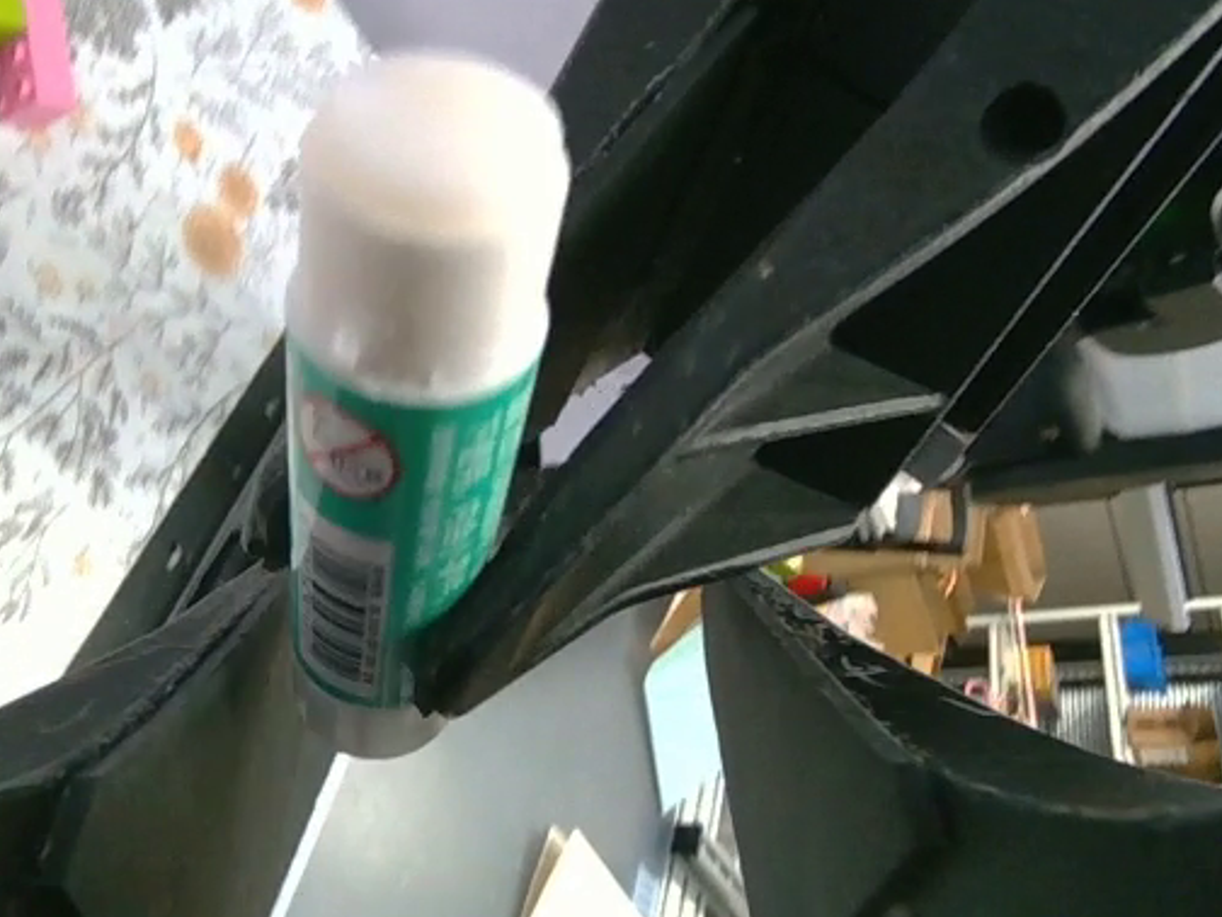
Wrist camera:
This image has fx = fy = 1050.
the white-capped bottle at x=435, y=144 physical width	0.7 inches.
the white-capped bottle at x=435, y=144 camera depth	2.6 inches.
